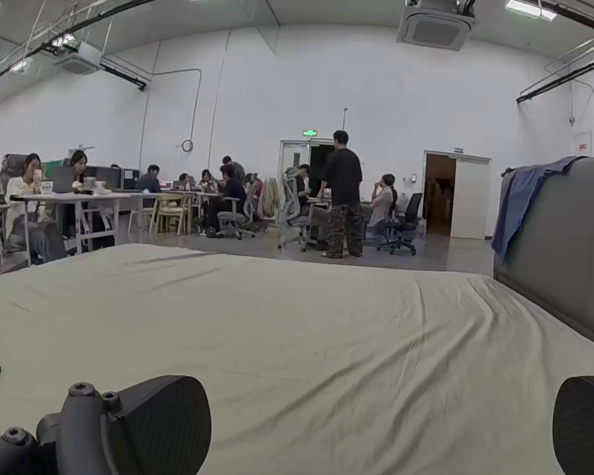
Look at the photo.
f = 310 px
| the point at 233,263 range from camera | 1379 mm |
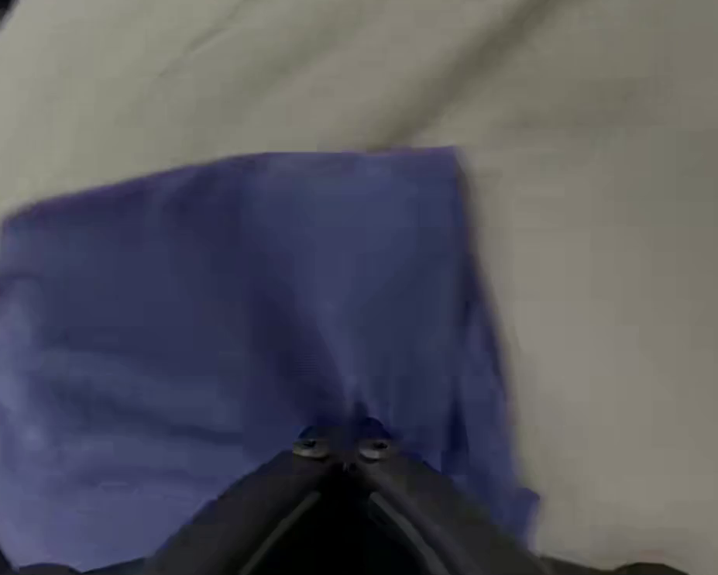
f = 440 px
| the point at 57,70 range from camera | 369 mm |
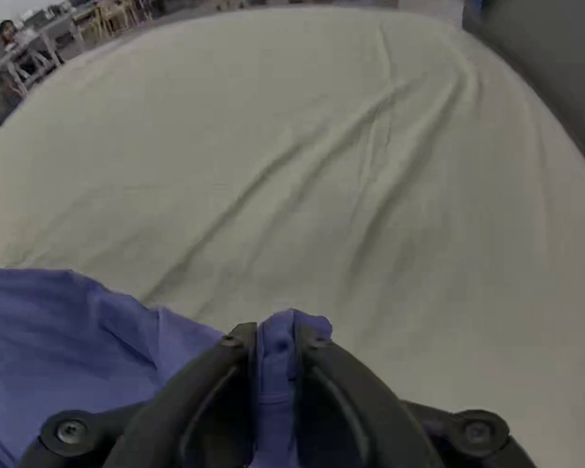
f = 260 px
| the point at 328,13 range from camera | 707 mm |
